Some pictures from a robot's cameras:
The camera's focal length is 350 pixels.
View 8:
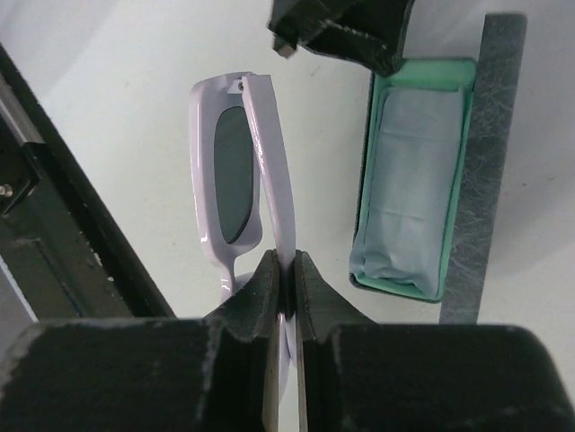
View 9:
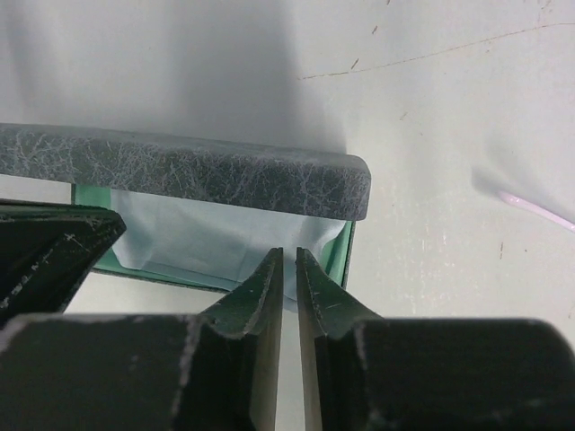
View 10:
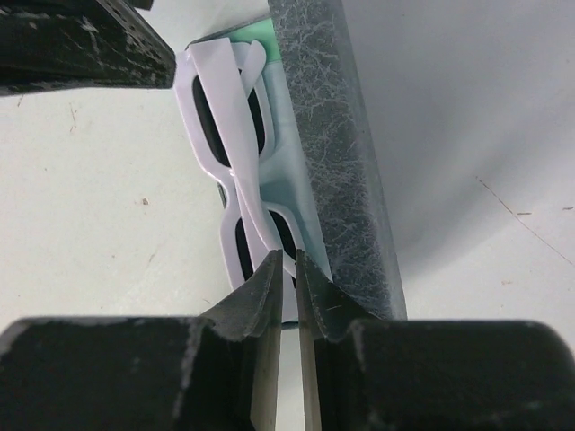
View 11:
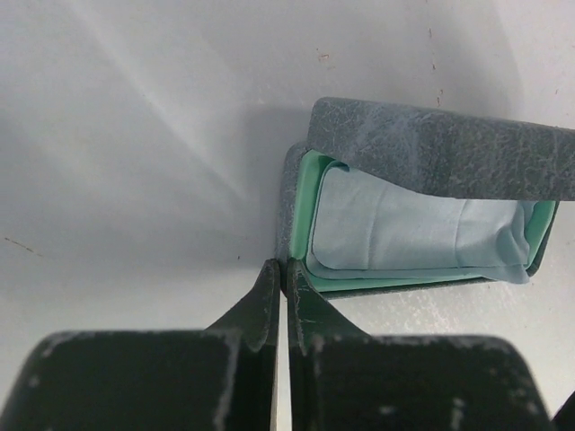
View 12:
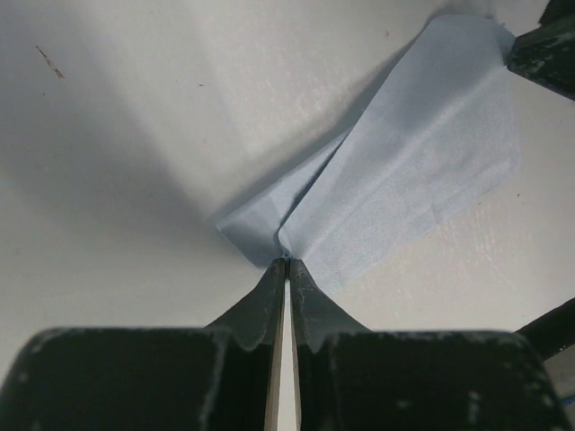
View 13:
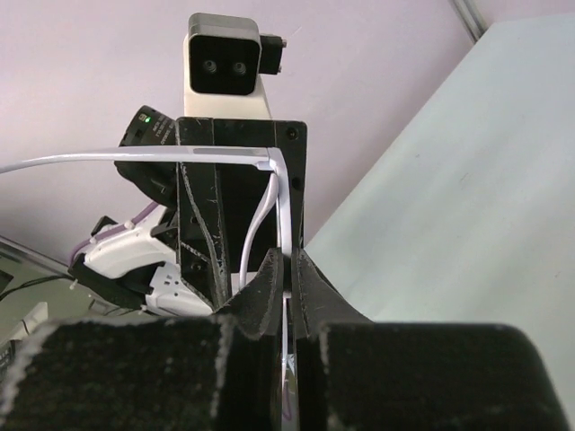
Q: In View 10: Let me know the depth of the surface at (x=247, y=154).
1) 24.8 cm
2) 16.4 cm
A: 2)
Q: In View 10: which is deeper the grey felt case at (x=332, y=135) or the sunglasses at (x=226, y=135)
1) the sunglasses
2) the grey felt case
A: 1)
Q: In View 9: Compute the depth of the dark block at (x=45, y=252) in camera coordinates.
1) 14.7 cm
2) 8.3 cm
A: 1)
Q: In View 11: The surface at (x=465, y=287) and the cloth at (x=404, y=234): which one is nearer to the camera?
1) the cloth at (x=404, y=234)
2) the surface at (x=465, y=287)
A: 1)
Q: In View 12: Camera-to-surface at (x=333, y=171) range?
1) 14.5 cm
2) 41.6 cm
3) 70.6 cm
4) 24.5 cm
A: 1)
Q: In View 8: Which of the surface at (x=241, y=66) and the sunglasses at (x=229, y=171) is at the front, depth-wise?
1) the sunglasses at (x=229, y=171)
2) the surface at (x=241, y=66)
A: 1)
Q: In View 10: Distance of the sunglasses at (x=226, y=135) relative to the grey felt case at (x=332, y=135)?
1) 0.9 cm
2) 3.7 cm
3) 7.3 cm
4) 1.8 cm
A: 3)
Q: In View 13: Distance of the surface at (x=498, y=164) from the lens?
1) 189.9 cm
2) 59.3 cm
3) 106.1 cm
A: 2)
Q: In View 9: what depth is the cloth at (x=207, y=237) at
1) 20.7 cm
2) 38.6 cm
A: 1)
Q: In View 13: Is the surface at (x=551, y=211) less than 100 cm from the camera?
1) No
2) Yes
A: 2)
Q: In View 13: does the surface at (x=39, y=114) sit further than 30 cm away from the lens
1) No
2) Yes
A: 2)
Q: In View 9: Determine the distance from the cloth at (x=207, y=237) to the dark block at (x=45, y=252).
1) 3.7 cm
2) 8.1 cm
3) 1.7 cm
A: 2)
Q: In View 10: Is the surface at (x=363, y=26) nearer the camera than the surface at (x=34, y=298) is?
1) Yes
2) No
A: 1)
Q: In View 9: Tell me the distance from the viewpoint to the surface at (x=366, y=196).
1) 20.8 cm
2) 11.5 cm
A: 2)
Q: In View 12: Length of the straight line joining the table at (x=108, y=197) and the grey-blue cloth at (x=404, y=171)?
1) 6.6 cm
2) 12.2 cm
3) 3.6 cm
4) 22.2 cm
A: 2)
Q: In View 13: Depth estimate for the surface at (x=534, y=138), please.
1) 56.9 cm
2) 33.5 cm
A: 1)
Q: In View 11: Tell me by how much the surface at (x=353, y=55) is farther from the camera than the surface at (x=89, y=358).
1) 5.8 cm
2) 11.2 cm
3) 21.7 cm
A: 2)
